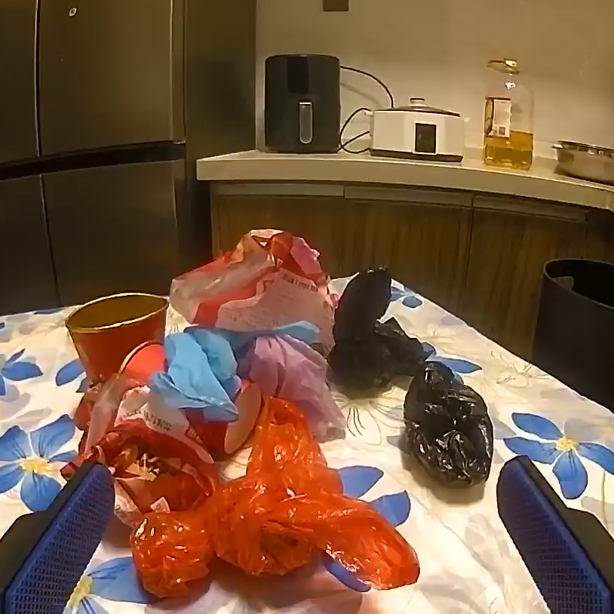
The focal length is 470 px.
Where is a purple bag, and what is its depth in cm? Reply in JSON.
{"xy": [293, 373], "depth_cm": 30.1}
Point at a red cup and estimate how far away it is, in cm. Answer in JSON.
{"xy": [117, 327], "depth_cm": 30.9}
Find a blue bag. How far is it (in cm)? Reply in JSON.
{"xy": [194, 373], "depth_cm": 26.3}
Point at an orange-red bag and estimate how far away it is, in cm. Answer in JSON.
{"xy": [277, 516], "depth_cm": 19.9}
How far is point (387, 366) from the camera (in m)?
0.377
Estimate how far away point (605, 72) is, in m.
1.195
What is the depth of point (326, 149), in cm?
126.5
